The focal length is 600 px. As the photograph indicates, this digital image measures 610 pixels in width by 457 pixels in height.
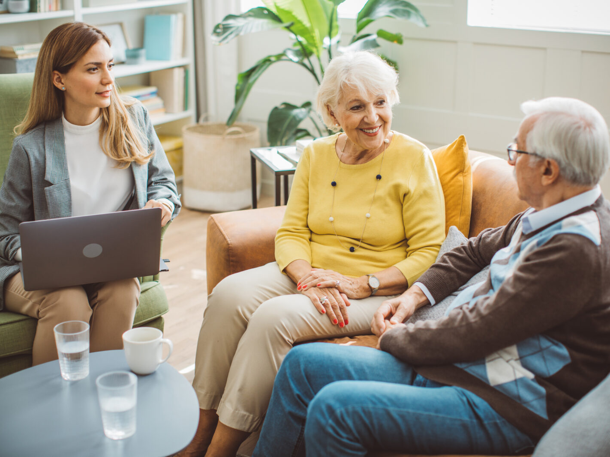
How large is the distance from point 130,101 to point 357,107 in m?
0.77

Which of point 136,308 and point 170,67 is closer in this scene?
point 136,308

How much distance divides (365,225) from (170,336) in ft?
3.43

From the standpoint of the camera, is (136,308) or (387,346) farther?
(136,308)

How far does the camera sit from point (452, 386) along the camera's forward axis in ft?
4.05

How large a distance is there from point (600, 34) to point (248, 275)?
2.05 m

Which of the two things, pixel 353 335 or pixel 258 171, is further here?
pixel 258 171

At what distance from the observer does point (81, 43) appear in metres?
1.77

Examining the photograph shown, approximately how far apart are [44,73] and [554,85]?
2258 millimetres

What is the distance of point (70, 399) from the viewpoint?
127cm

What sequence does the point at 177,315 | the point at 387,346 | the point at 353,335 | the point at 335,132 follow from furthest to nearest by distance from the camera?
the point at 335,132 > the point at 177,315 > the point at 353,335 > the point at 387,346

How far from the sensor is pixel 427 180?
1.72m

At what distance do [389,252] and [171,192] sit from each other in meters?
0.75

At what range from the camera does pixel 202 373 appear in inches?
65.0

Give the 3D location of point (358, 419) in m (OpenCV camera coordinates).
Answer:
(0.11, 0.38, 1.19)

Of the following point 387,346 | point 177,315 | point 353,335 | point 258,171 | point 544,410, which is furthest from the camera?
point 258,171

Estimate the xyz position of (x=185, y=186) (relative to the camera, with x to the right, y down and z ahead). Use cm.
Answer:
(-77, -27, 387)

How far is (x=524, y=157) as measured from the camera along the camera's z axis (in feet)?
3.99

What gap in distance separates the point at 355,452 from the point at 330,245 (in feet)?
2.35

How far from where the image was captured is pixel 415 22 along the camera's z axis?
115 inches

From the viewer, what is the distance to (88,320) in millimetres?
1696

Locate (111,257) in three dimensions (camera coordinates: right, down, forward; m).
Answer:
(-0.52, 0.08, 1.61)

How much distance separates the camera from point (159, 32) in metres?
3.79
